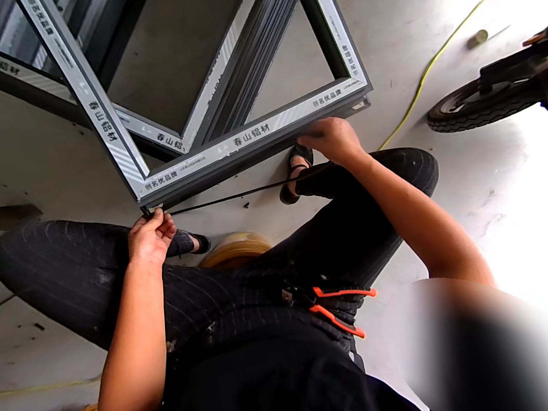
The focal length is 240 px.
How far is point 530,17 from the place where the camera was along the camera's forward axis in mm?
1008

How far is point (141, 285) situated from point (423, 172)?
52.4cm

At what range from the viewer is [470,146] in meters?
1.008

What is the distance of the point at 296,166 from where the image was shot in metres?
0.838

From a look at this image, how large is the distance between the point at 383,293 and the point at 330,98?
94.7 cm

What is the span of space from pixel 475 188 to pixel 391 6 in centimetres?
83.3

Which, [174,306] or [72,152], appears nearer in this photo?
[174,306]

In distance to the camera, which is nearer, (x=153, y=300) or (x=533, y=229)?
(x=153, y=300)

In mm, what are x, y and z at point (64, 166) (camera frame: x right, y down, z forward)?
(-751, -142, 860)

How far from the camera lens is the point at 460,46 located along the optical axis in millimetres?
963

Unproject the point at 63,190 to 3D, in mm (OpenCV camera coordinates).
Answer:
(-761, -54, 865)

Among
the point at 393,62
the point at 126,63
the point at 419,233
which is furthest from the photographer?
the point at 393,62

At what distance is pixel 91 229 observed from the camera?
48.3cm

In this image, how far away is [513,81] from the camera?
765 millimetres

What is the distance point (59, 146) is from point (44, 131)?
57 mm

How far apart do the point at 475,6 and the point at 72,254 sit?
5.360 ft

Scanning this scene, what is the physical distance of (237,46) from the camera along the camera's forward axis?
0.508 m

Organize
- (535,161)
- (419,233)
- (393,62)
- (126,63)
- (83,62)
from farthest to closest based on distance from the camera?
(535,161), (393,62), (126,63), (83,62), (419,233)

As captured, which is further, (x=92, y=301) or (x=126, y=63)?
(x=126, y=63)

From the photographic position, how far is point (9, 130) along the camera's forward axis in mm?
797

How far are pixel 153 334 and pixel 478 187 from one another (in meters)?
1.309

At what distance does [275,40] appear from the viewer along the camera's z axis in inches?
30.24

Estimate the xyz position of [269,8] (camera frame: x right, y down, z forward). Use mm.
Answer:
(-10, -469, 571)
